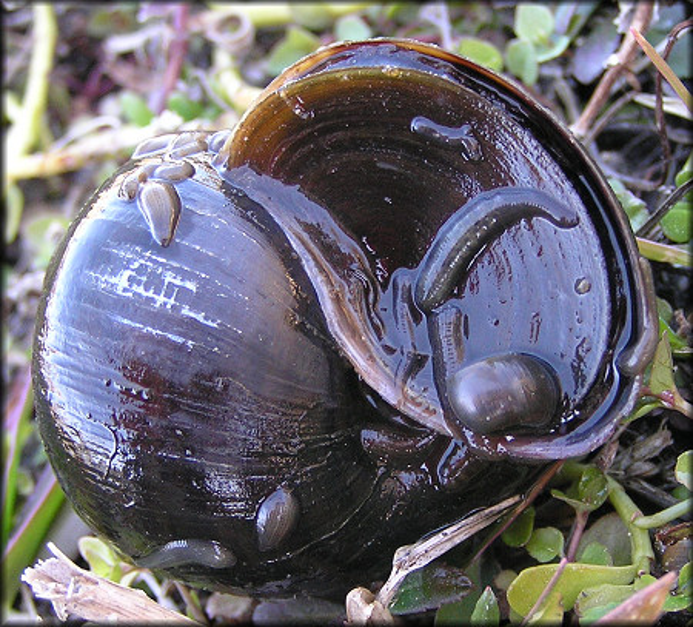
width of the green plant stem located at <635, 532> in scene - 0.2 centimeters.
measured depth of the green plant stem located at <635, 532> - 13.9 centimeters.
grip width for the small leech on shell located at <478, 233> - 0.4 centimeters.
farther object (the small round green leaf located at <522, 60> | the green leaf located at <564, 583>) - The small round green leaf.
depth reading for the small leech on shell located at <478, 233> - 13.4 centimeters.
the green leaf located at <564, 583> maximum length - 1.4 centimeters.
